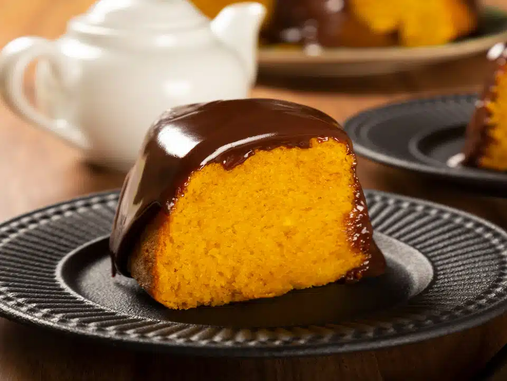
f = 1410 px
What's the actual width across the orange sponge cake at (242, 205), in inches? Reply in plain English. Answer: I'd say 3.5 in.
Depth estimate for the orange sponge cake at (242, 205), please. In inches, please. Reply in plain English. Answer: Somewhere near 19.9 in.
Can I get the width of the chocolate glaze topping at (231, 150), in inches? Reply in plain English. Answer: I'd say 3.1 in.
